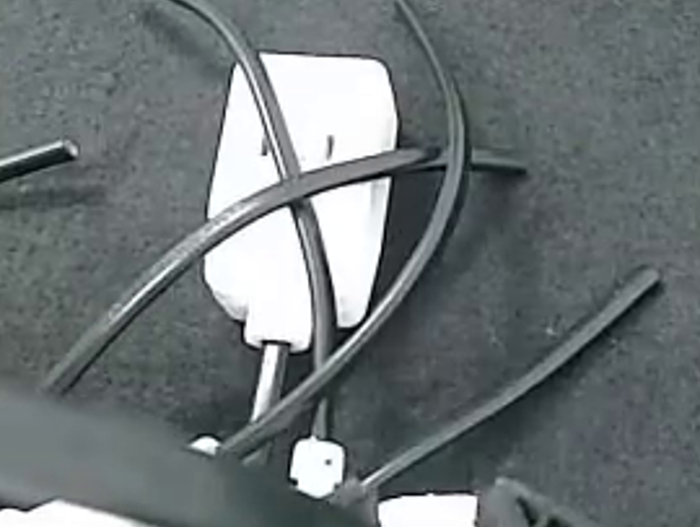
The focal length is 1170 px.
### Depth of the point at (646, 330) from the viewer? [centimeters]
Looks like 21.9 centimetres.

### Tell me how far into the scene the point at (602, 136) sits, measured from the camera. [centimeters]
The depth is 23.9 centimetres.

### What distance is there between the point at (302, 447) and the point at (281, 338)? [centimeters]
About 2.0 centimetres, straight-line.

